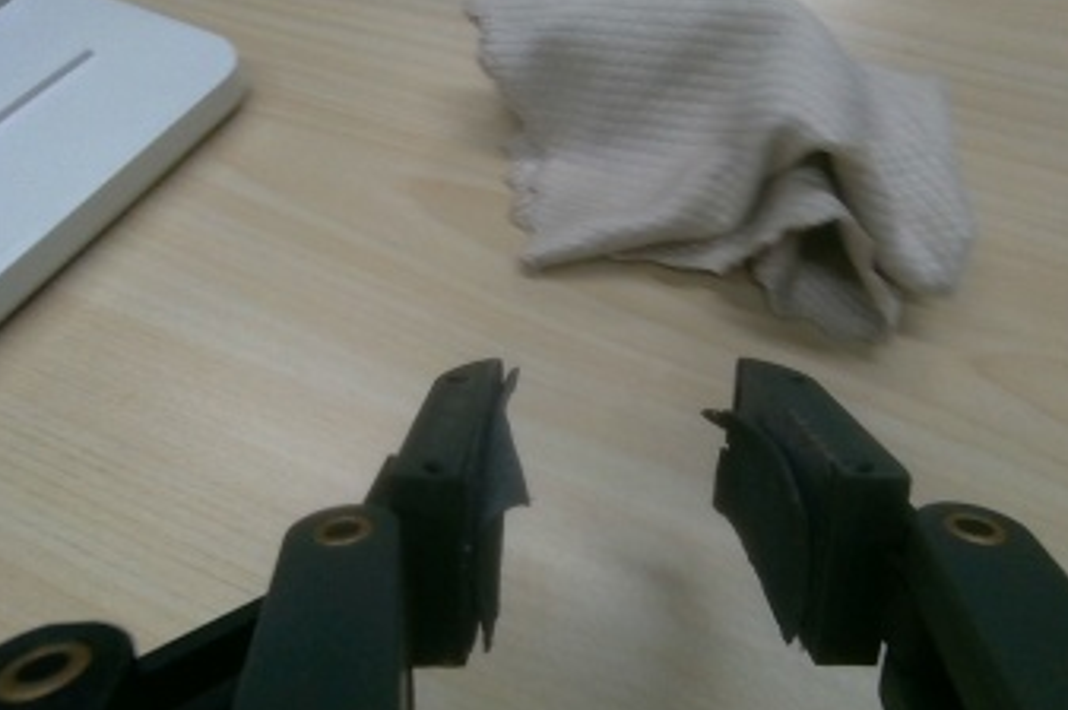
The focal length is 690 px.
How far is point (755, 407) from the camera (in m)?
0.090
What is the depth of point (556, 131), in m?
0.181
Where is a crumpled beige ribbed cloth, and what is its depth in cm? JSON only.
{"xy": [743, 144], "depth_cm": 15.1}
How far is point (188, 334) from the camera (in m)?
0.160
